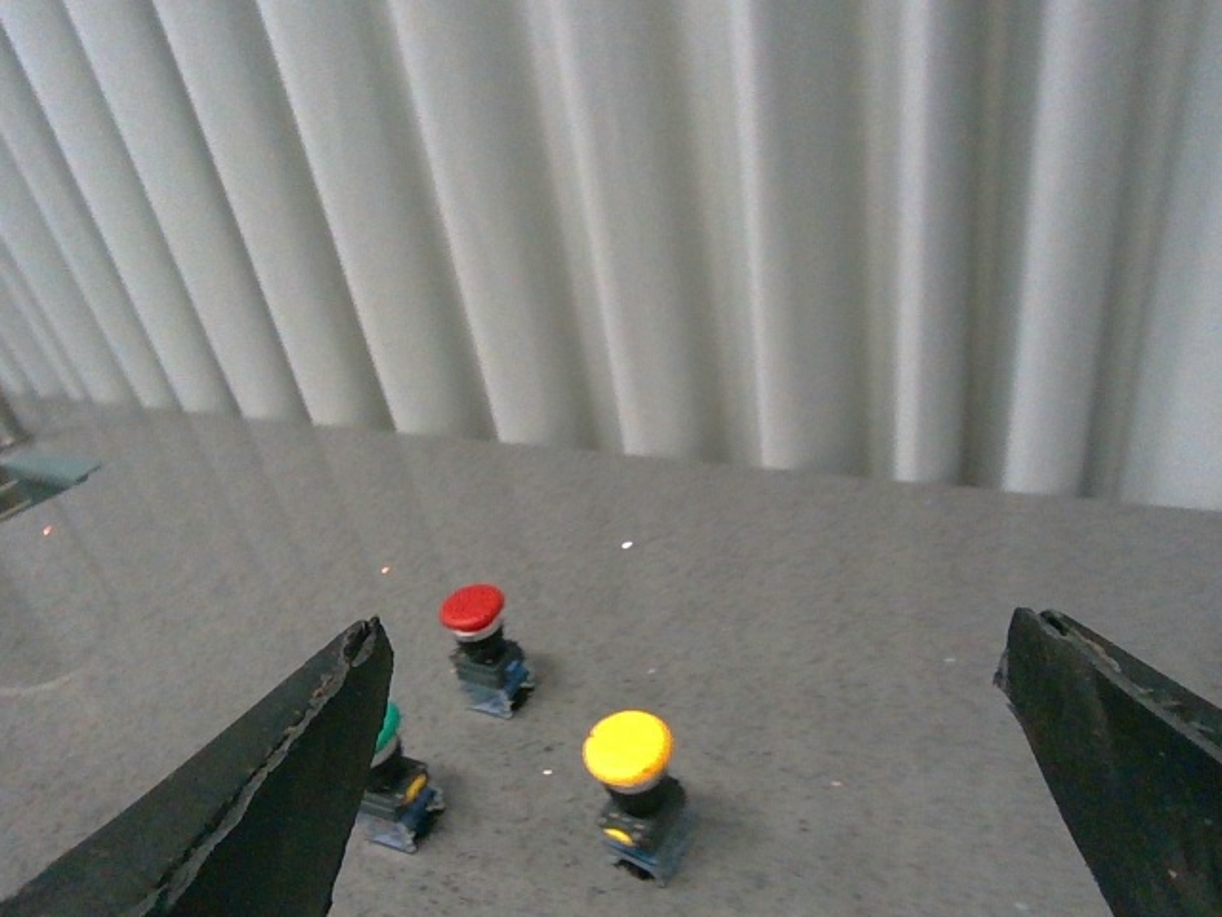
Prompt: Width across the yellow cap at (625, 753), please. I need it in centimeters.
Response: Maybe 3.8 cm.

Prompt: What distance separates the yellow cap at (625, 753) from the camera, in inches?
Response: Depth: 12.6 in.

